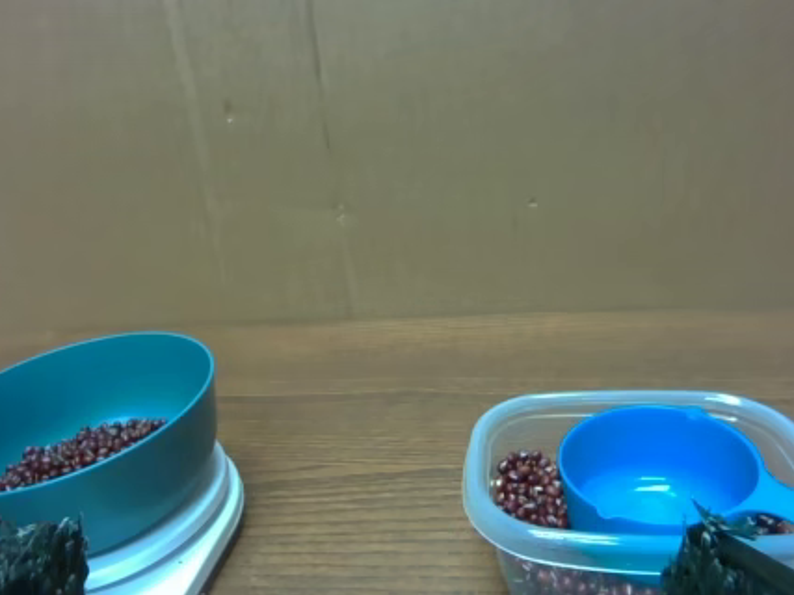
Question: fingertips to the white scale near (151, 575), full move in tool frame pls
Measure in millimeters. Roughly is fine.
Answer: left: 124 millimeters, down: 178 millimeters, forward: 163 millimeters

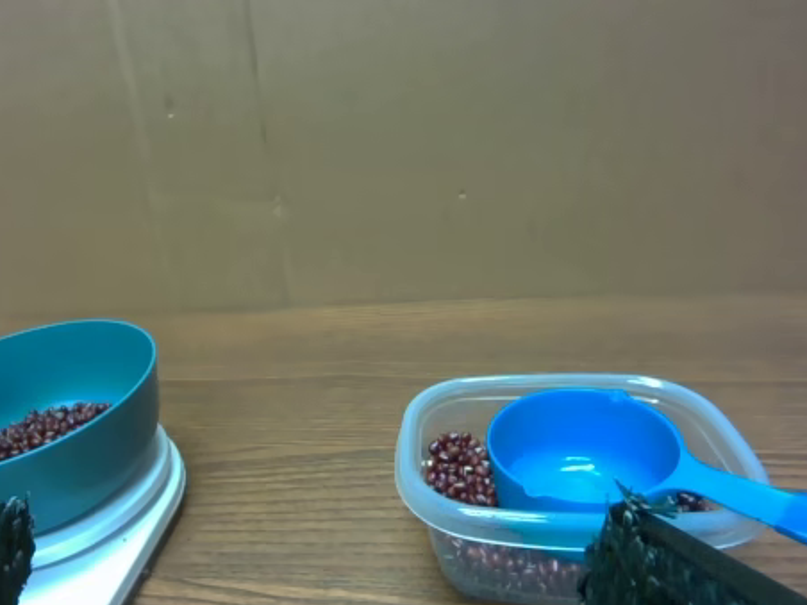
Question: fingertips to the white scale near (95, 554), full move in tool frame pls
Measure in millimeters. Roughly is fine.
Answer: left: 124 millimeters, down: 179 millimeters, forward: 162 millimeters

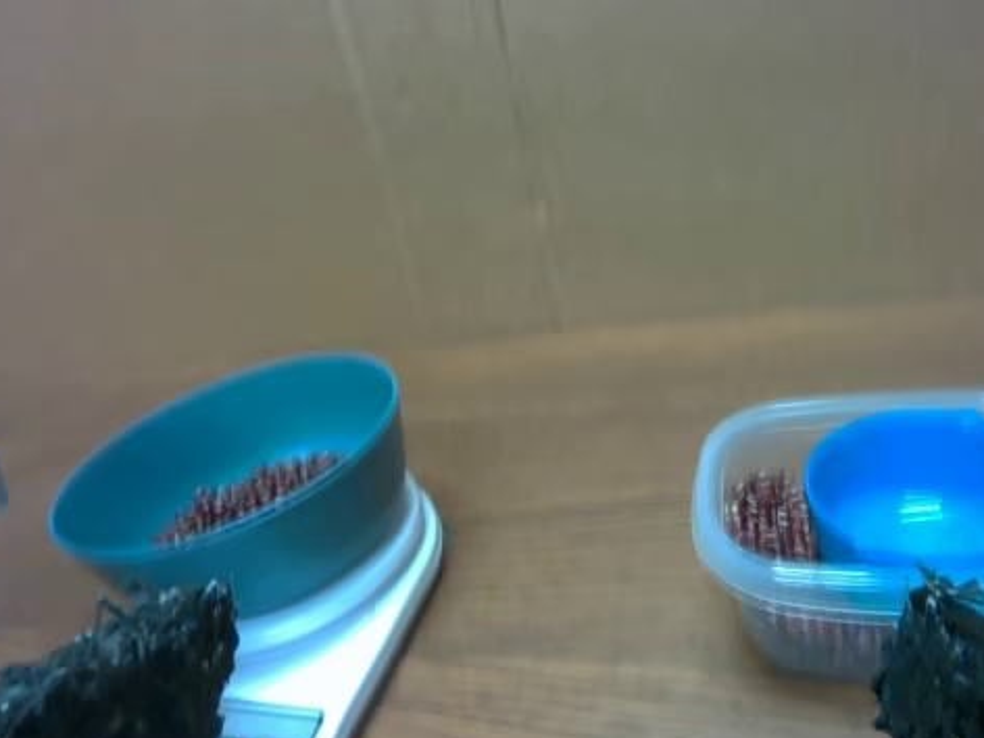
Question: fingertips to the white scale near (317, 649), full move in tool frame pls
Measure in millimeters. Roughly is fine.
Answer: left: 116 millimeters, down: 172 millimeters, forward: 155 millimeters

